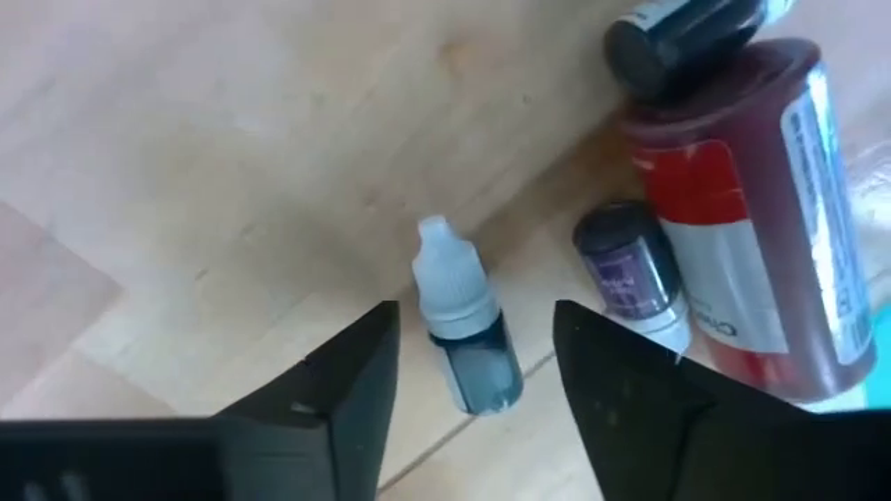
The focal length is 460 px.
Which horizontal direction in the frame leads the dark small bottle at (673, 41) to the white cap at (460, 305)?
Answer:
left
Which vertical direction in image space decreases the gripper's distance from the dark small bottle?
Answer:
up
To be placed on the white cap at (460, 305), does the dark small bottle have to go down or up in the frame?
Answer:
down
